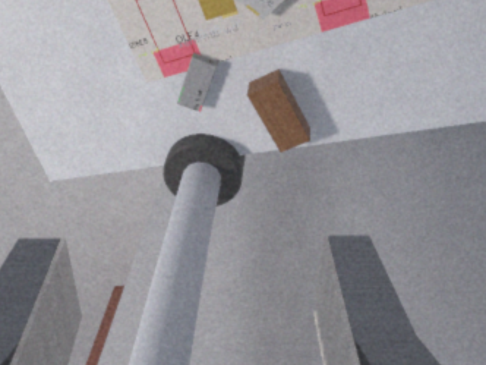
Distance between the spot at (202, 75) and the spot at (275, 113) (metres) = 0.082
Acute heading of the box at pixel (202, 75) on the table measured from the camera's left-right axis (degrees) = 70
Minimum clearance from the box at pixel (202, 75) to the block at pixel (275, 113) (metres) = 0.037
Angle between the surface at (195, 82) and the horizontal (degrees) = 0
